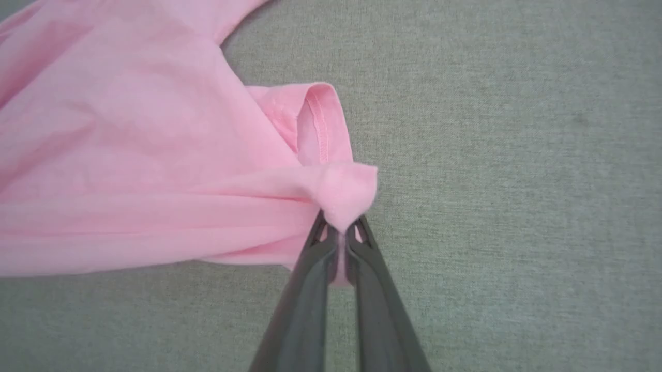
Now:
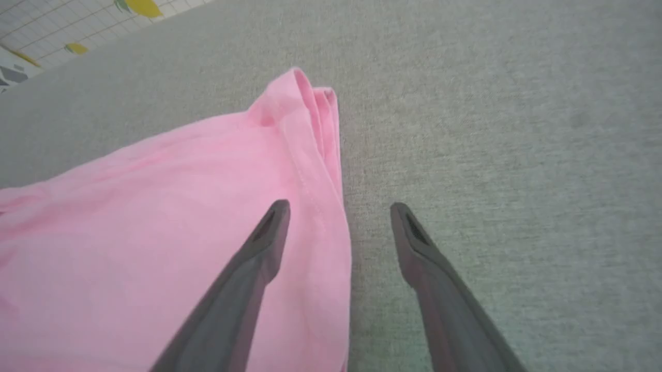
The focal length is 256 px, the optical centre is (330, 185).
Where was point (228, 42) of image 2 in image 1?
out of view
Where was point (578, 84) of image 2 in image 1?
[572, 23]
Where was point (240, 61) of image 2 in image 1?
out of view
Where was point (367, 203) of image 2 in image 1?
[389, 92]
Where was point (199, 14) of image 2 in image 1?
out of view
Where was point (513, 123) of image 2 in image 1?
[516, 44]
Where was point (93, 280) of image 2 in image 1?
[135, 135]
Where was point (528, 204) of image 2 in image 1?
[516, 102]
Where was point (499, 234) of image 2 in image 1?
[490, 122]
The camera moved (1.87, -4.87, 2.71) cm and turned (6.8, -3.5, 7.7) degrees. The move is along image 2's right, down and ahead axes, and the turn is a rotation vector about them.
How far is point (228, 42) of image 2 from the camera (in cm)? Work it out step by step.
Match in image 1: out of view, so can't triangulate
Depth ~ 21.3 cm
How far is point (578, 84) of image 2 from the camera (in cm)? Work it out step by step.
Match in image 1: (572, 23)
Lens distortion: too large to triangulate
Depth ~ 11.8 cm
